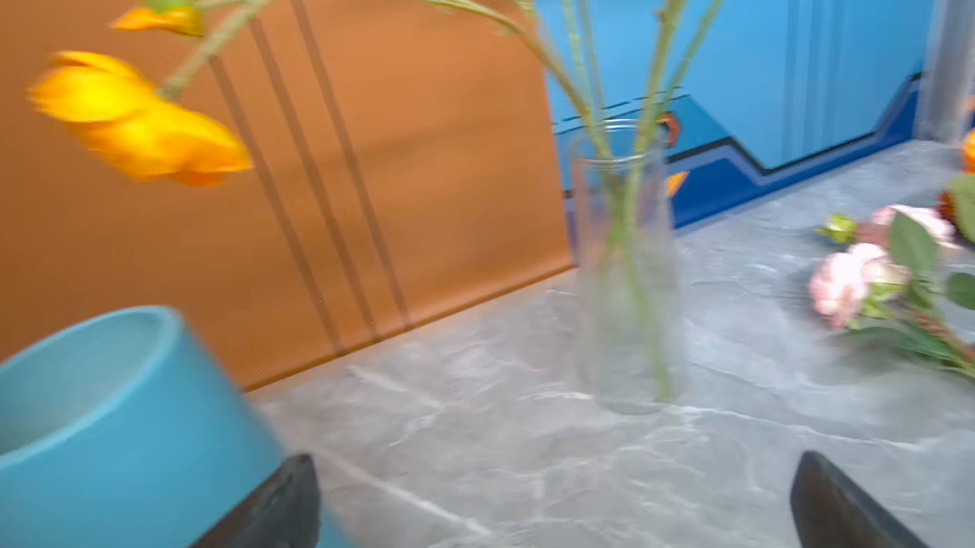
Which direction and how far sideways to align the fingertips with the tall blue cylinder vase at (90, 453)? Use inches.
left by 5.7 in
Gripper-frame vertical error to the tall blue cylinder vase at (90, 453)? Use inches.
down by 1.8 in
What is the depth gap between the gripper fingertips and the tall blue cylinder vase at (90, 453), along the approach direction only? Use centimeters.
4.3 cm
